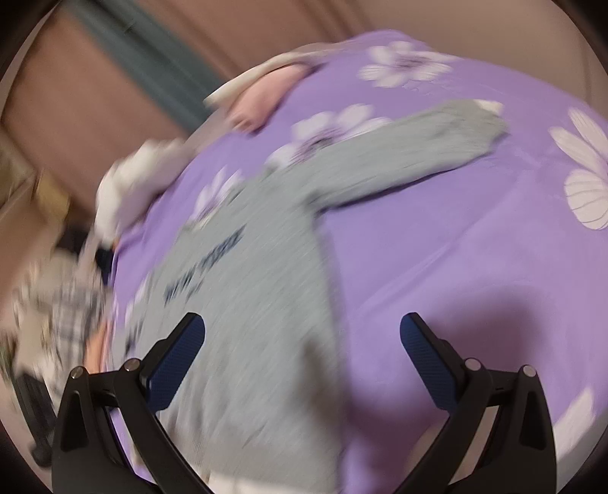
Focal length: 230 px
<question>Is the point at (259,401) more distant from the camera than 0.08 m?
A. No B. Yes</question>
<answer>B. Yes</answer>
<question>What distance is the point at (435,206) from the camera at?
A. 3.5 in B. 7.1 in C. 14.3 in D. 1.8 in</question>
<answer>B. 7.1 in</answer>
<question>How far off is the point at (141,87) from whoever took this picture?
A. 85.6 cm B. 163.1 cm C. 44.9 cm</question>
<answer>A. 85.6 cm</answer>
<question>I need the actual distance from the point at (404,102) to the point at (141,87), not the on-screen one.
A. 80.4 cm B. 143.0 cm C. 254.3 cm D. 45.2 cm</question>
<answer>B. 143.0 cm</answer>
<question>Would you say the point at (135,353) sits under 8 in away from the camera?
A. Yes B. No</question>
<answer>B. No</answer>
